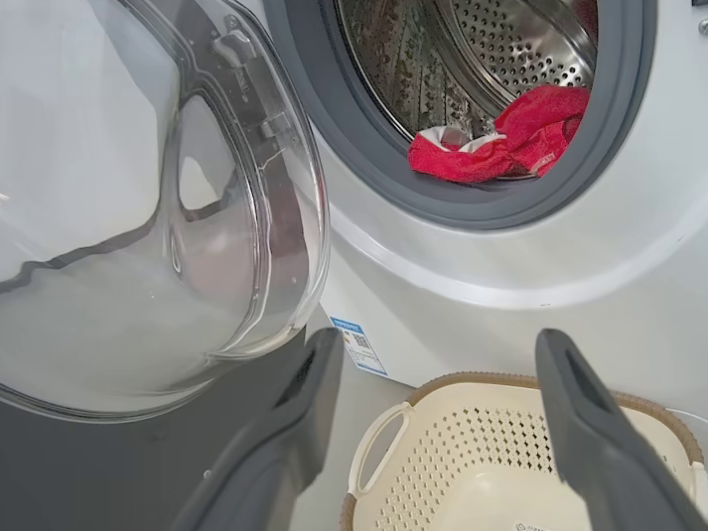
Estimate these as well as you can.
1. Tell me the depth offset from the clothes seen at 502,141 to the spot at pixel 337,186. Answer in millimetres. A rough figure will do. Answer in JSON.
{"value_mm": 86}
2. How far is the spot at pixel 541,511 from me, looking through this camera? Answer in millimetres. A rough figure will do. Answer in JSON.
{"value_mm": 499}
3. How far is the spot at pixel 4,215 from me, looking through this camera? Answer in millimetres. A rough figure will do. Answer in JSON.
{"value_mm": 225}
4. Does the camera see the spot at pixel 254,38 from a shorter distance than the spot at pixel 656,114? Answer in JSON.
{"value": false}
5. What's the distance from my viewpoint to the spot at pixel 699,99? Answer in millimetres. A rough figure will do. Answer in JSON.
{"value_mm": 269}
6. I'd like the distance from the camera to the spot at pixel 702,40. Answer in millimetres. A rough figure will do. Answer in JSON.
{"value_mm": 253}
